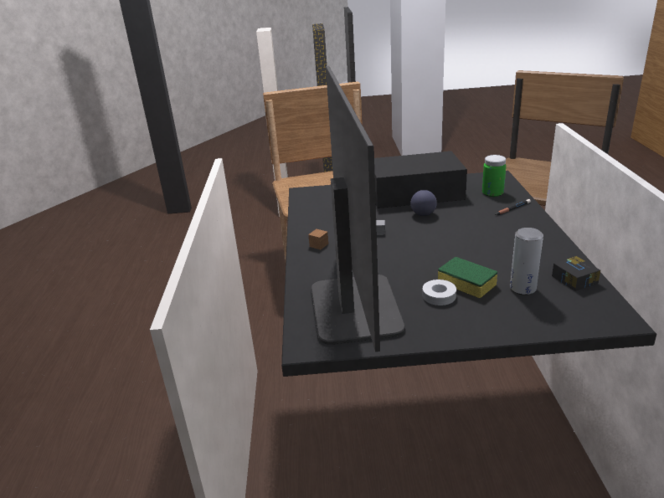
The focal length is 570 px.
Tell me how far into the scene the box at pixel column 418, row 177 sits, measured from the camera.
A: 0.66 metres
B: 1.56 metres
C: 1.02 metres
B
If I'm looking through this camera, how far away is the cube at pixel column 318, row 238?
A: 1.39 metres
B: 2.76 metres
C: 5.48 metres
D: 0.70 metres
A
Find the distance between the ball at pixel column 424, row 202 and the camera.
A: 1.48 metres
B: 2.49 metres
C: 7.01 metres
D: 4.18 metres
A
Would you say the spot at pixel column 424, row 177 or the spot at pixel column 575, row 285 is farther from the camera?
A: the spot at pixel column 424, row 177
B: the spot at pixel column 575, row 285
A
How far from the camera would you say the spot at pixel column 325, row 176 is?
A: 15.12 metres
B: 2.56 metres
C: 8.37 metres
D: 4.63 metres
B
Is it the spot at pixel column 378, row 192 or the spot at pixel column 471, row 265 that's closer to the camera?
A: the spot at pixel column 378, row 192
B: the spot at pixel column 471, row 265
B
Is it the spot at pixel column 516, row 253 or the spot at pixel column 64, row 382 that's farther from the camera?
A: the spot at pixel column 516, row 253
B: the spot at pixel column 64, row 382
B
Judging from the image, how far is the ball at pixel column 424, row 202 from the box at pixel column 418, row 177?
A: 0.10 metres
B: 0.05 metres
A
